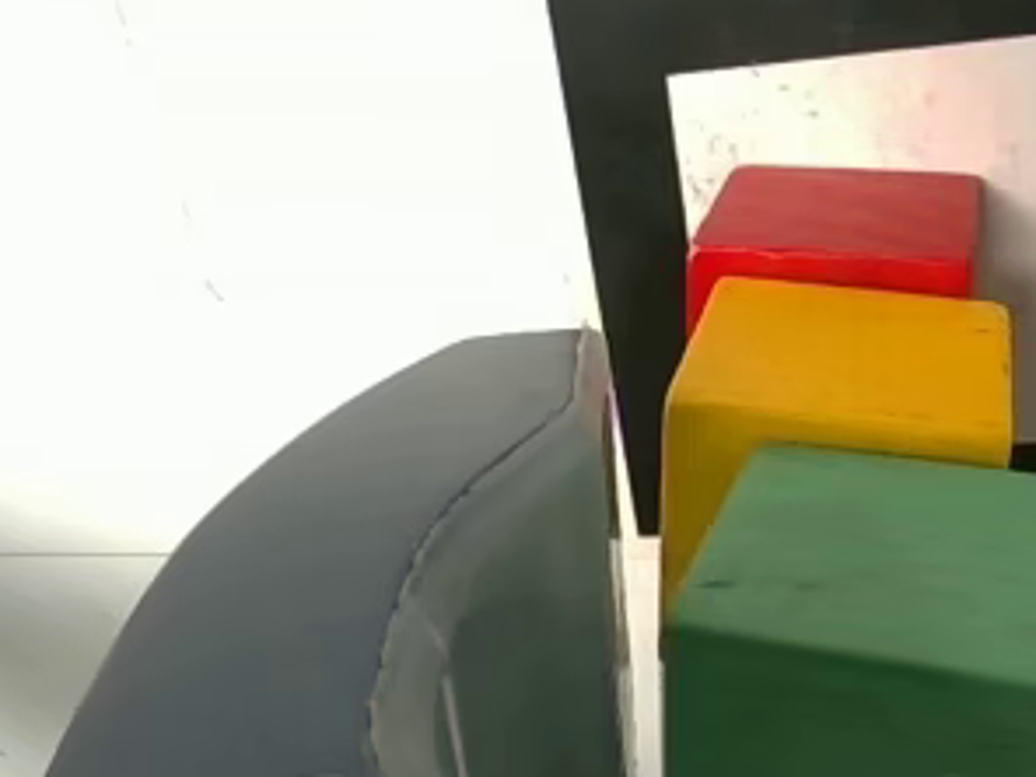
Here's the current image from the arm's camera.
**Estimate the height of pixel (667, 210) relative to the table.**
Approx. 0.000 m

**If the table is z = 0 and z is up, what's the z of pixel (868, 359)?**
Approx. 0.066 m

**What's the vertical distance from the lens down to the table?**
Approx. 0.223 m

